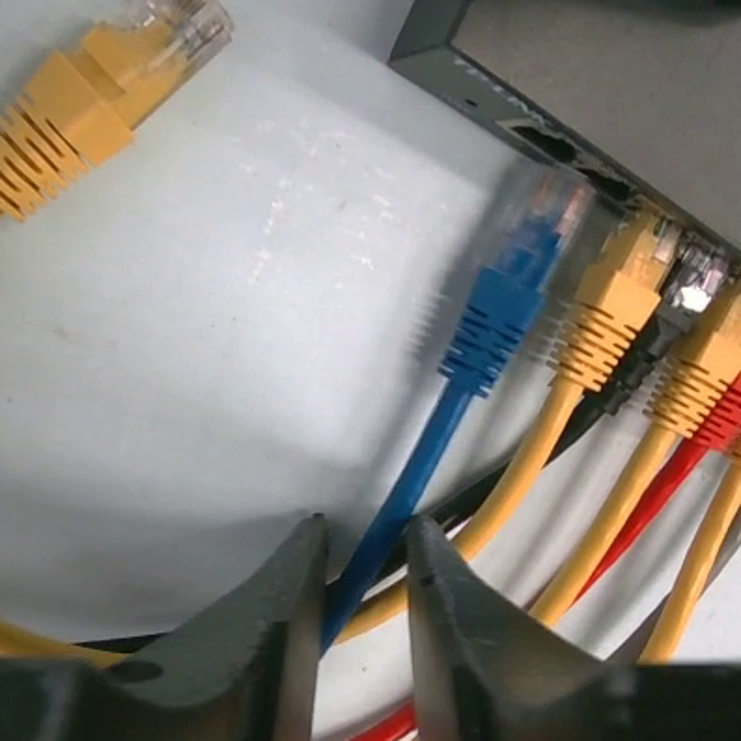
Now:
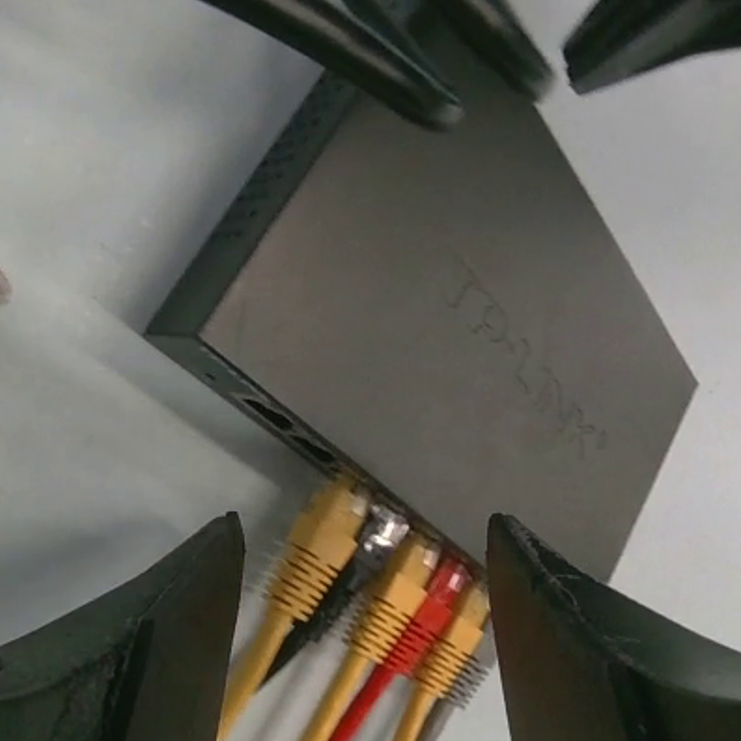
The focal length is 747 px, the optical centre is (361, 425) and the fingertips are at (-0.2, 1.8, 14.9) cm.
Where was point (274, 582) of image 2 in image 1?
[562, 348]
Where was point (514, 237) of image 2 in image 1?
out of view
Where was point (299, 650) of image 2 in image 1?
[592, 424]
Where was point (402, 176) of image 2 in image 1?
out of view
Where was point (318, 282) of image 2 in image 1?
out of view
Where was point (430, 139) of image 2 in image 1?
out of view
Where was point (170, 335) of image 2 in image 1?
[419, 52]
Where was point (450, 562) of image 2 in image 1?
out of view
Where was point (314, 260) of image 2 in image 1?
out of view
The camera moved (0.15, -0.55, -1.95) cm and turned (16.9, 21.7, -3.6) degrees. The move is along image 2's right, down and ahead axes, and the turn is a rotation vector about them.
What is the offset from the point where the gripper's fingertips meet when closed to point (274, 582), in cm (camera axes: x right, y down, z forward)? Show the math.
Match in image 1: (562, 348)
Lens distortion: small
Without the rotation = (562, 348) rotated by (-16.9, -21.7, 3.6) degrees = (270, 576)
Shift in y = 576 - 582 = -6 px, too small to triangulate
Depth by eye ≈ 16.7 cm
Right of the camera = (x - centre x) · depth / focal length = (274 - 361) · 16.7 / 747 = -1.9 cm
Down from the camera = (y - centre y) · depth / focal length = (582 - 425) · 16.7 / 747 = 3.5 cm
Offset = (right, down, depth) - fingertips = (-1.9, 3.5, 16.7) - (-0.2, 1.8, 14.9) = (-1.7, 1.7, 1.8) cm
Between the fingers? no
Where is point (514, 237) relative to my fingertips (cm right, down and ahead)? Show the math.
Match in image 1: out of view, so can't triangulate
Depth by eye ≈ 18.5 cm
Right of the camera = (x - centre x) · depth / focal length = (514 - 361) · 18.5 / 747 = 3.8 cm
Down from the camera = (y - centre y) · depth / focal length = (237 - 425) · 18.5 / 747 = -4.7 cm
Offset = (right, down, depth) - fingertips = (3.8, -4.7, 18.5) - (-0.2, 1.8, 14.9) = (4.0, -6.5, 3.6) cm
Between the fingers? no
